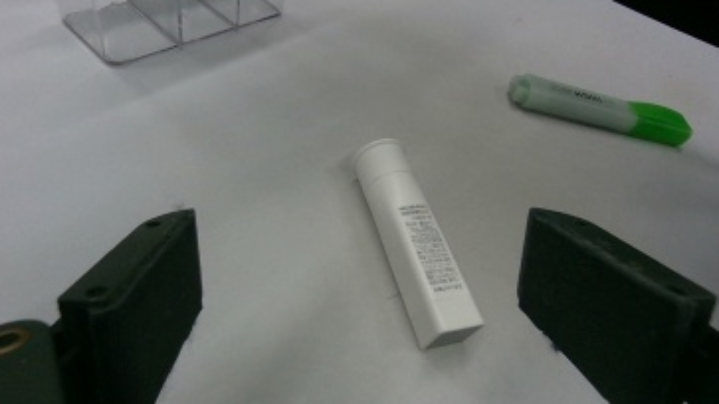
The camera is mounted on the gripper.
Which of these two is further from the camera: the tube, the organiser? the organiser
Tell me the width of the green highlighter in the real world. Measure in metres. 0.022 metres
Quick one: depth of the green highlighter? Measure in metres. 0.276 metres
